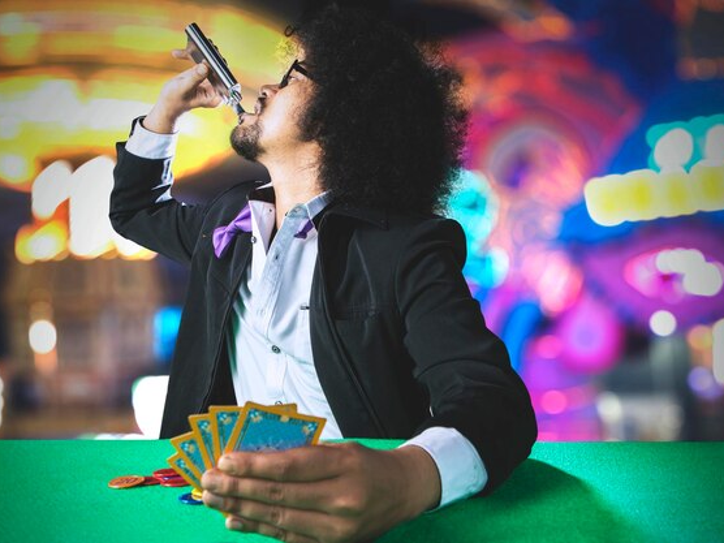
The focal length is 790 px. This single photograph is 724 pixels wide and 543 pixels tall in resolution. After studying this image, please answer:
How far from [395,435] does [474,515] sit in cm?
65

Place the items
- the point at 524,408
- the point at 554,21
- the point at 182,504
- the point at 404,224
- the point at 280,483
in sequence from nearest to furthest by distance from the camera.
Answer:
the point at 280,483 → the point at 182,504 → the point at 524,408 → the point at 404,224 → the point at 554,21

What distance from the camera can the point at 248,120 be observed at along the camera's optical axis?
5.66 feet

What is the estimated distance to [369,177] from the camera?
5.95 ft

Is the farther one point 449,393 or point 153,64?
point 153,64

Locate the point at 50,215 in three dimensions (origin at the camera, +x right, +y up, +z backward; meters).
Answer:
(-1.58, 0.28, -4.00)

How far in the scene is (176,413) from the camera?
66.8 inches

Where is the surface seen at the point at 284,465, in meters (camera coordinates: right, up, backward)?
(-0.06, -0.16, -0.64)

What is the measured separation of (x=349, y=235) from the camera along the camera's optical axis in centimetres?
154

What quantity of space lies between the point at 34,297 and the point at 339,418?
3.06m

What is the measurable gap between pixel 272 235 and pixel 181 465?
967mm

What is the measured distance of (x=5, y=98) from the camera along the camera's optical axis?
4.08 metres

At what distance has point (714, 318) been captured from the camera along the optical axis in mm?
3799

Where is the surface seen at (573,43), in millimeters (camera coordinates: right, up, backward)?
(1046, 1126, -3910)

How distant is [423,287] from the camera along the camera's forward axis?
4.53 ft

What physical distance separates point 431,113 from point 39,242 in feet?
9.09

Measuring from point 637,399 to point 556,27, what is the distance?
186 cm

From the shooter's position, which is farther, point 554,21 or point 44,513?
point 554,21

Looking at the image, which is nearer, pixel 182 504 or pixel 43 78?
pixel 182 504

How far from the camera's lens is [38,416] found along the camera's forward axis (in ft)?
13.0

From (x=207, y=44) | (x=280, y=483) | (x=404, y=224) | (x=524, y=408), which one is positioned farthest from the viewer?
(x=207, y=44)

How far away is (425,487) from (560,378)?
317 cm

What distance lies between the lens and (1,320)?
13.4ft
